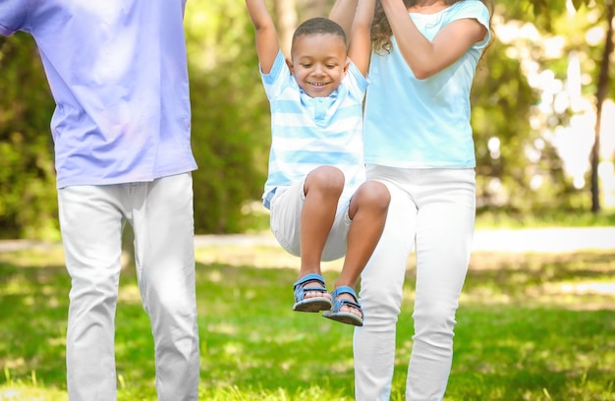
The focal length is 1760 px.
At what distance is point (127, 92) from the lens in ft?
20.5

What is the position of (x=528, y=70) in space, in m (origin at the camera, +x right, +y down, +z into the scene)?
(4.48, -2.65, 35.79)

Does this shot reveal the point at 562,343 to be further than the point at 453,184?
Yes

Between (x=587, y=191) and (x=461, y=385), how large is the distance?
30.4 meters

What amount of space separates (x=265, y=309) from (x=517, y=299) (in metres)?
2.91

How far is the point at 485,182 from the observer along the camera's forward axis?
3813cm

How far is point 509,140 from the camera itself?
34787mm

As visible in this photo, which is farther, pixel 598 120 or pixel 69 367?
pixel 598 120

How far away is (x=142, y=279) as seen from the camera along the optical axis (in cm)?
648

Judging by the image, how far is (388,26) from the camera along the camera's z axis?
6.88 meters

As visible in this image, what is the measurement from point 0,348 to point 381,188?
7.87m

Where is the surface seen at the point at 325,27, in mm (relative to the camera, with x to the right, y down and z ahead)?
(67, -636, 6453)

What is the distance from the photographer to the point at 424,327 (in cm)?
645

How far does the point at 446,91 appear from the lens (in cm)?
664

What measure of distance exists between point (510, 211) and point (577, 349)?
2616cm

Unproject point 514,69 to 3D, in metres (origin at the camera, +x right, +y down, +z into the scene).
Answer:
(2.75, -1.74, 23.37)

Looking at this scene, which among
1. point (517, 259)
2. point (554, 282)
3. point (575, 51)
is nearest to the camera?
point (554, 282)

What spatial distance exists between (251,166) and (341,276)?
25729 millimetres

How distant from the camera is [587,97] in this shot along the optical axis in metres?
45.6

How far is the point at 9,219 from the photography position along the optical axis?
3139 centimetres

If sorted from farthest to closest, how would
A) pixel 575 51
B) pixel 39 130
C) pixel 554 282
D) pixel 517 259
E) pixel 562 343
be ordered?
1. pixel 575 51
2. pixel 39 130
3. pixel 517 259
4. pixel 554 282
5. pixel 562 343

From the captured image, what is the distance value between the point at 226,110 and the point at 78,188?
82.0 ft

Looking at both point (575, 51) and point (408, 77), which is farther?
point (575, 51)
